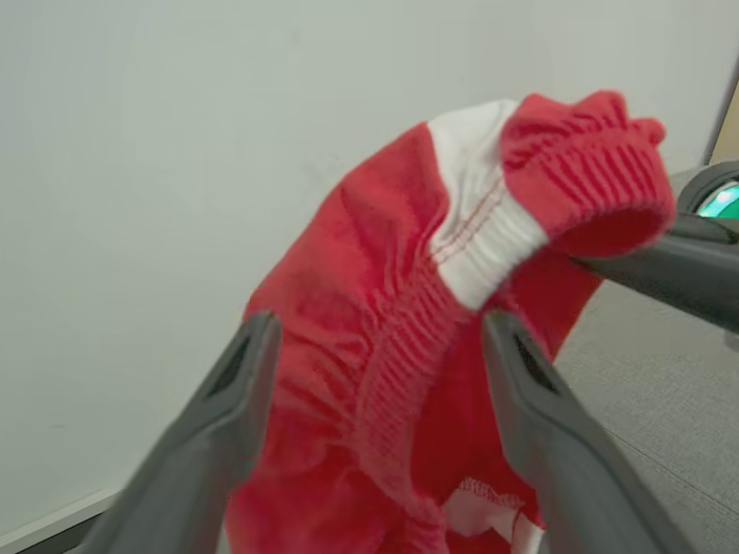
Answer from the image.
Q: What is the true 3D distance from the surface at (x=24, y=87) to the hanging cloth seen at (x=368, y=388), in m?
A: That's roughly 0.49 meters.
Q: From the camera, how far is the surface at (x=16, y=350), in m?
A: Roughly 0.52 meters.
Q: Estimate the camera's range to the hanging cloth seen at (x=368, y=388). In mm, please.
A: It's about 117 millimeters away.
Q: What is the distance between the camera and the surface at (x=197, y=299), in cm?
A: I'd say 64 centimeters.
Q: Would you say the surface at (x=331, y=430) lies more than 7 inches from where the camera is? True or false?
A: False.
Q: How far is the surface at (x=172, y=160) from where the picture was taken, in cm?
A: Depth: 56 centimeters.
